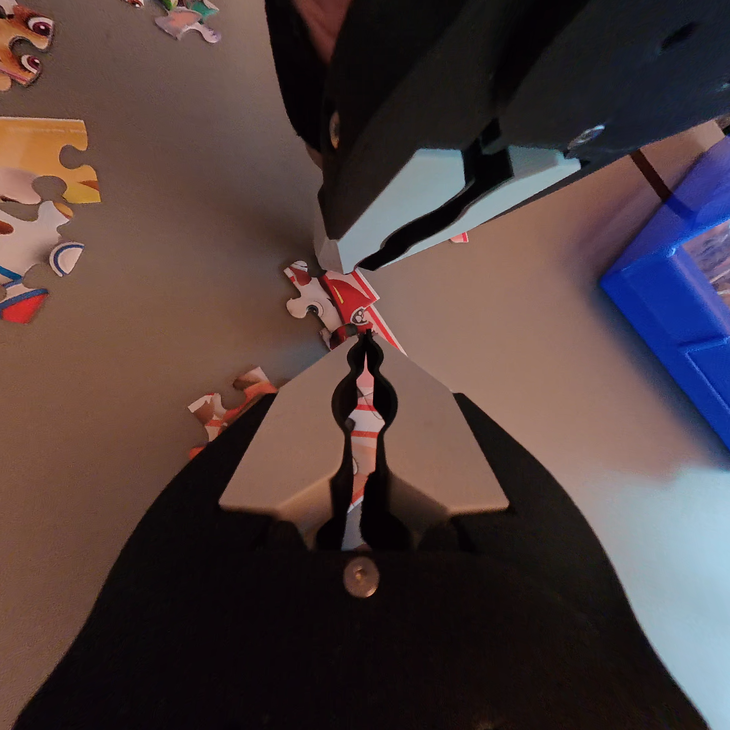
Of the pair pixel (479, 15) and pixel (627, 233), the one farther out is pixel (627, 233).
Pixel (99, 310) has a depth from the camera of 125 mm.
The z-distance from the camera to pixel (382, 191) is 70 mm.
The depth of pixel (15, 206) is 122 mm.
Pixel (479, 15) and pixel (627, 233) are 295 mm apart.
